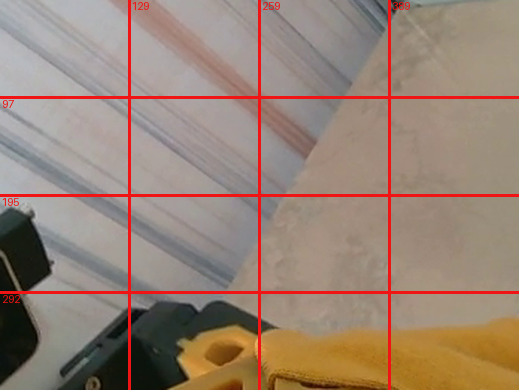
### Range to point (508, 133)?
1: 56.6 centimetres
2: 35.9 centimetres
1

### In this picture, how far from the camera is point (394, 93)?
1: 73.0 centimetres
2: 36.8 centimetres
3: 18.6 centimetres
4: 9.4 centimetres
1

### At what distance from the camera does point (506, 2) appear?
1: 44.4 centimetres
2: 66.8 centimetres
2

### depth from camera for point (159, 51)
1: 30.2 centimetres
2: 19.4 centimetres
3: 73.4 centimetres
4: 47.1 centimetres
3

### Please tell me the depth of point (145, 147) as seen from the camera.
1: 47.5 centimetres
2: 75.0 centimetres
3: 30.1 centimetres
2

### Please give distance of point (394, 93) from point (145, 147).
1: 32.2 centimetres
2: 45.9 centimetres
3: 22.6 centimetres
1

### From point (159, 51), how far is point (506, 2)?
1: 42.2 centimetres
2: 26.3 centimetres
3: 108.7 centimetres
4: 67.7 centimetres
1

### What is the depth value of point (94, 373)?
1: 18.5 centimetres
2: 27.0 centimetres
1

